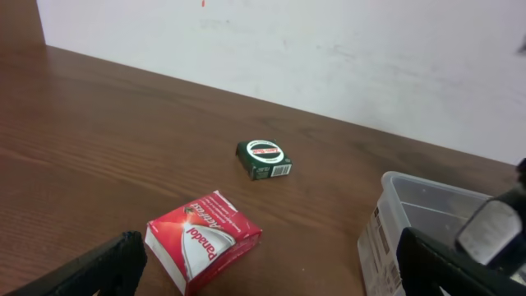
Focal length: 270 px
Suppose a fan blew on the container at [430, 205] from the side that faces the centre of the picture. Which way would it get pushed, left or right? Right
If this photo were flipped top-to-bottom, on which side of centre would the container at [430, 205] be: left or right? Right
